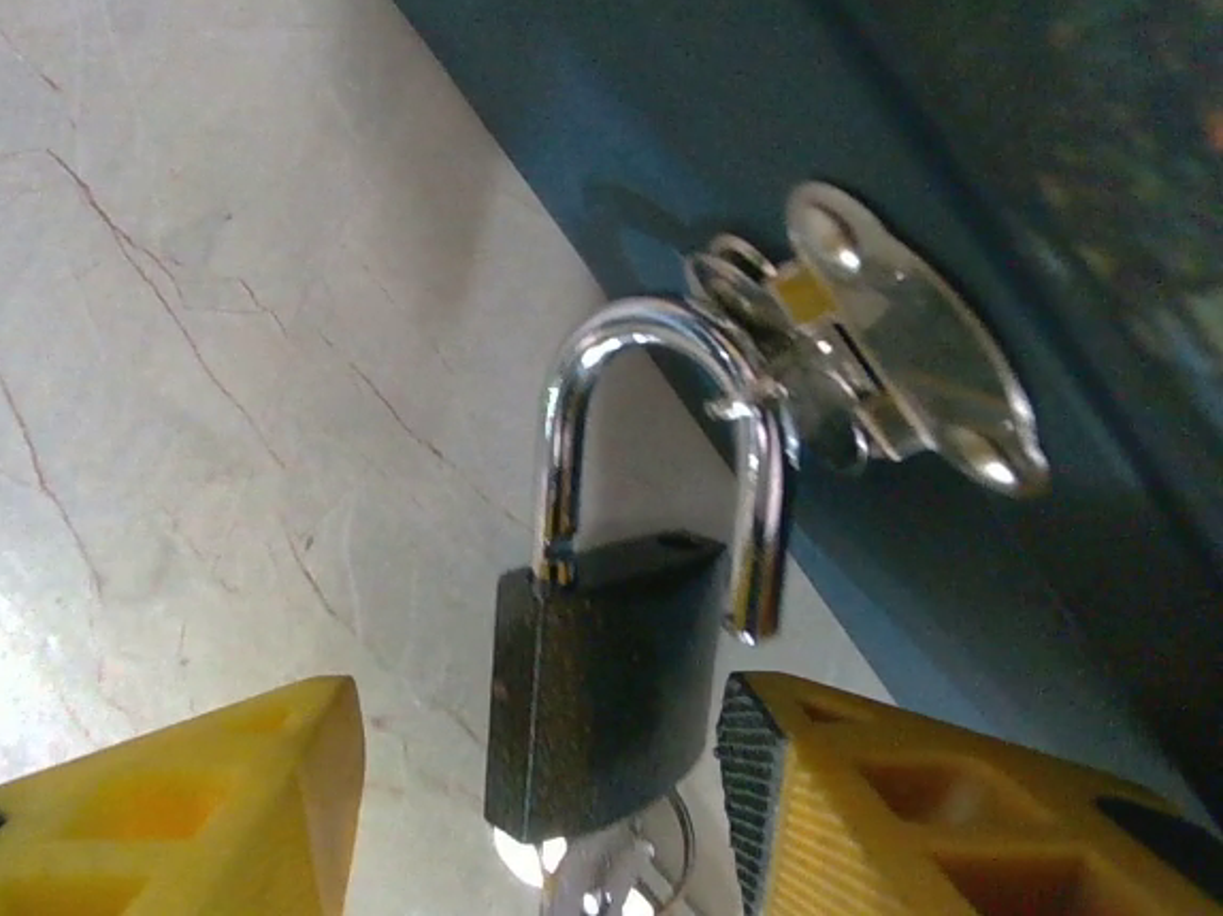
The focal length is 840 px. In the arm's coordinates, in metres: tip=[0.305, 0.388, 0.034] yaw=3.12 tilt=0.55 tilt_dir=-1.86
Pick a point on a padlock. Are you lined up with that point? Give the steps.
Padlock: at (610, 687)
Where the gripper would land: (544, 723)
Error right in the picture: about 0.006 m
Error up in the picture: about 0.005 m
Picture right, in the arm's axes = (cos(yaw), sin(yaw)) = (cos(3.12), sin(3.12)) = (-1.000, 0.022)
Picture up, in the arm's axes = (-sin(yaw), cos(yaw)) = (-0.022, -1.000)
Move = error right * picture right + error up * picture up = 0.006 * (-1.000, 0.022) + 0.005 * (-0.022, -1.000) = (-0.006, -0.005) m
New position = tip + move = (0.305, 0.388) + (-0.006, -0.005) = (0.299, 0.383) m
Length of the move = sqrt((-0.006)^2 + (-0.005)^2) = 0.008 m
Lined up (within 0.02 m)? 0.008 < 0.02, so yes
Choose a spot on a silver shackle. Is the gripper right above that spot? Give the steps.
Silver shackle: at (657, 335)
Where the gripper would land: (544, 723)
Error right in the picture: about 0.007 m
Error up in the picture: about 0.040 m
Picture right, in the arm's axes = (cos(yaw), sin(yaw)) = (cos(3.12), sin(3.12)) = (-1.000, 0.022)
Picture up, in the arm's axes = (-sin(yaw), cos(yaw)) = (-0.022, -1.000)
Move = error right * picture right + error up * picture up = 0.007 * (-1.000, 0.022) + 0.040 * (-0.022, -1.000) = (-0.008, -0.040) m
New position = tip + move = (0.305, 0.388) + (-0.008, -0.040) = (0.297, 0.348) m
Length of the move = sqrt((-0.008)^2 + (-0.040)^2) = 0.041 m
Lined up (within 0.02 m)? 0.041 >= 0.02, so no
